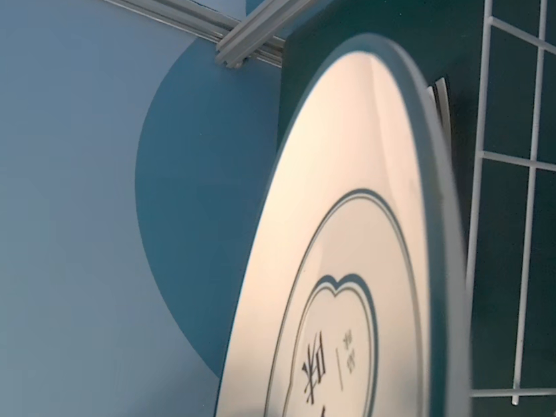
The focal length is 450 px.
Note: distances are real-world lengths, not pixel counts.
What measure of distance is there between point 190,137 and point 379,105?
686 mm

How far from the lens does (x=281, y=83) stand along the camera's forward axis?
0.786 meters

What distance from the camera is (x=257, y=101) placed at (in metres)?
0.838

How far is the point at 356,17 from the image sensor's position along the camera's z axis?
0.603m

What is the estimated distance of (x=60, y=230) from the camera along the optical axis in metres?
0.680

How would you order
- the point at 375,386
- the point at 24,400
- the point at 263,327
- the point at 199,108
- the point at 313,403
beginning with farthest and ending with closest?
the point at 199,108
the point at 24,400
the point at 263,327
the point at 313,403
the point at 375,386

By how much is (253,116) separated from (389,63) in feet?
2.439

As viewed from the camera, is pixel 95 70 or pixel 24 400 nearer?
pixel 24 400

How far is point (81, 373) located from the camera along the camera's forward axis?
2.217ft

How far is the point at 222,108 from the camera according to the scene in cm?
80.7

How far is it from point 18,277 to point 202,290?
0.248m

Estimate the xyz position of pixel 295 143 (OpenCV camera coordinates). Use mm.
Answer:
(9, -24, 182)

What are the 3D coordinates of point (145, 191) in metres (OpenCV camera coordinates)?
(-0.195, -0.022, 0.737)

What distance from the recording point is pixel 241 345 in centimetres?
21.9

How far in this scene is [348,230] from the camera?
0.446ft

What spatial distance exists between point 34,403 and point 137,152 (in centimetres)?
35.6

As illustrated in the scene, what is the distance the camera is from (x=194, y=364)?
0.752 meters

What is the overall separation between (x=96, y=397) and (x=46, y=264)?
0.625ft

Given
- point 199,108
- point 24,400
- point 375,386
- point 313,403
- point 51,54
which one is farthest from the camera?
point 199,108

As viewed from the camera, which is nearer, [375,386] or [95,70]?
[375,386]

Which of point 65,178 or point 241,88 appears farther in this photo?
point 241,88

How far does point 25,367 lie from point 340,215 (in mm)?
643

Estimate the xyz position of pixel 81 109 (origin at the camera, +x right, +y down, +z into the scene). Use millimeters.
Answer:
(-269, -127, 705)
